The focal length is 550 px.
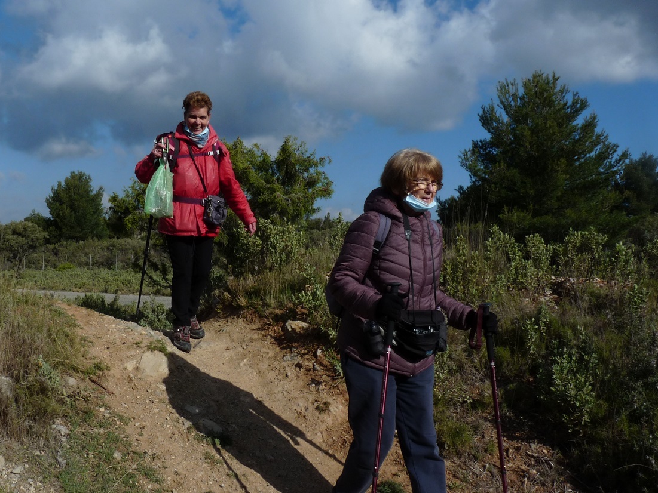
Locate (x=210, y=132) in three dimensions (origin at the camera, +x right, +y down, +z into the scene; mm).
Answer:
(-1038, -994, 4808)

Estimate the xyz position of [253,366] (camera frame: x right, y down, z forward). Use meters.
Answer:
(-0.71, 1.14, 5.21)

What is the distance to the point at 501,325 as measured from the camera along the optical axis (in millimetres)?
5155

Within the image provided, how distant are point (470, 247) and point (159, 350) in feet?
13.5

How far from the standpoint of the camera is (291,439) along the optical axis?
4265mm

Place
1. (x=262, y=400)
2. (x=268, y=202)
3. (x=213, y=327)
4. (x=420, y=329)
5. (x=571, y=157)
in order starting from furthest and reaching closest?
(x=571, y=157)
(x=268, y=202)
(x=213, y=327)
(x=262, y=400)
(x=420, y=329)

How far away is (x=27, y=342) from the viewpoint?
12.8 feet

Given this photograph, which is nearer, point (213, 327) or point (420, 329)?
point (420, 329)

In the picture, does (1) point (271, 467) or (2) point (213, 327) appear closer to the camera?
(1) point (271, 467)

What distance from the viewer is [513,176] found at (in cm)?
2026

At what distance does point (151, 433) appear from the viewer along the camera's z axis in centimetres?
382

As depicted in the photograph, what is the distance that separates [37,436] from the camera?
343cm

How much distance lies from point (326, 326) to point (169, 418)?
69.4 inches

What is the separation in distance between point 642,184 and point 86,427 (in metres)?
46.5

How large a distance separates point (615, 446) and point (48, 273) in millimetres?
23384

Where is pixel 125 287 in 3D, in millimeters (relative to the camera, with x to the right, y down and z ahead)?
(-7120, 1452, 19278)

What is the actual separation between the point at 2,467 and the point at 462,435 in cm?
305

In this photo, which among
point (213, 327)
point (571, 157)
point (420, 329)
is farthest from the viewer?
point (571, 157)

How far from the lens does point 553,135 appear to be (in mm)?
20492

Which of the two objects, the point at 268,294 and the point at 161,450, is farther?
the point at 268,294

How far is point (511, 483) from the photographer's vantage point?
3910 millimetres

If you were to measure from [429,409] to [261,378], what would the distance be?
2.46 meters

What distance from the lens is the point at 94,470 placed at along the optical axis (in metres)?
3.30
